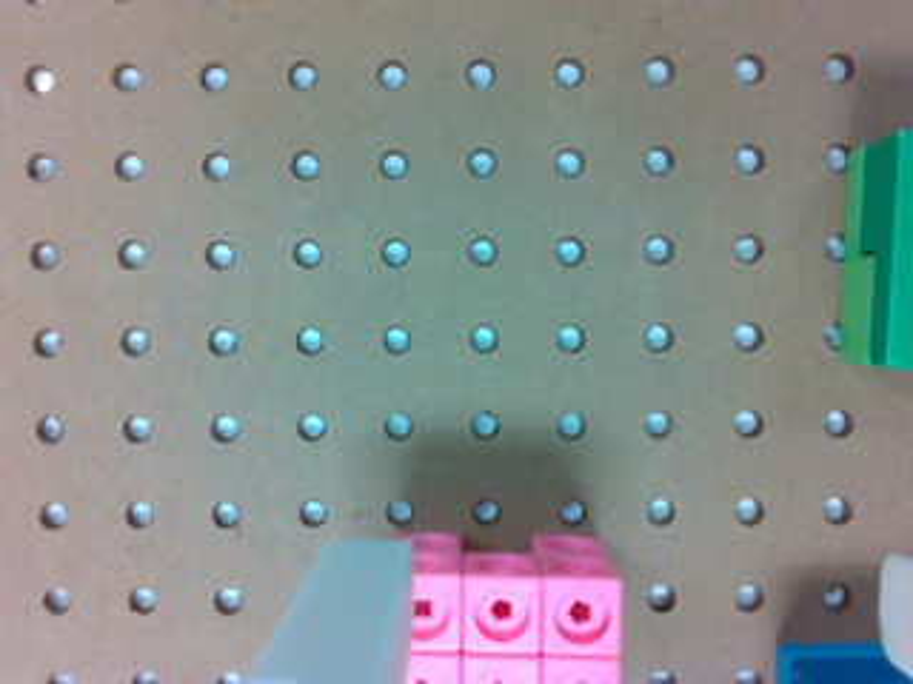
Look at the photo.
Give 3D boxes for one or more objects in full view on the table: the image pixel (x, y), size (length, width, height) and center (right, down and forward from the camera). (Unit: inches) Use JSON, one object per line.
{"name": "pink plastic cube block", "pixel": [580, 582], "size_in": [0.8, 0.7, 1.6], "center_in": [1.2, 2.6, 9.3]}
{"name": "pink plastic cube block", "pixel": [503, 591], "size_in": [0.8, 0.7, 1.6], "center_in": [0.5, 2.6, 9.3]}

